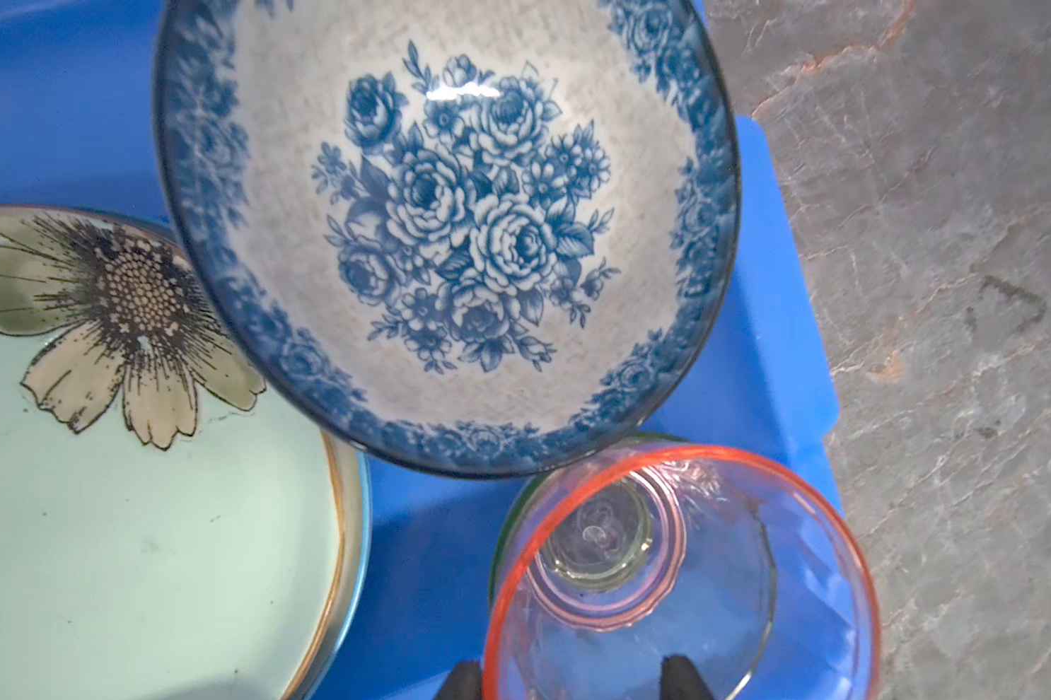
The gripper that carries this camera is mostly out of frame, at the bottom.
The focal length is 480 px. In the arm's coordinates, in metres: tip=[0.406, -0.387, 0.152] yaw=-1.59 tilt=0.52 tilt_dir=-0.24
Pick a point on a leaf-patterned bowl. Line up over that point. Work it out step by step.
Leaf-patterned bowl: pixel (453, 181)
Spot straight below the gripper: (523, 543)
Gap right in the image ≈ -0.025 m
Gap up in the image ≈ 0.117 m
Image right, in the arm's axes = (cos(yaw), sin(yaw)) = (cos(-1.59), sin(-1.59)) = (-0.019, -1.000)
Image up, in the arm's axes = (-sin(yaw), cos(yaw)) = (1.000, -0.019)
Move = gap right · image right + gap up · image up = -0.025 · (-0.019, -1.000) + 0.117 · (1.000, -0.019) = (0.117, 0.023) m
Goal = tip + move = (0.406, -0.387) + (0.117, 0.023) = (0.523, -0.364) m
Length of the move = √(0.117² + 0.023²) = 0.119 m
Already lined up (within 0.02 m)? 0.119 ≥ 0.02, so no
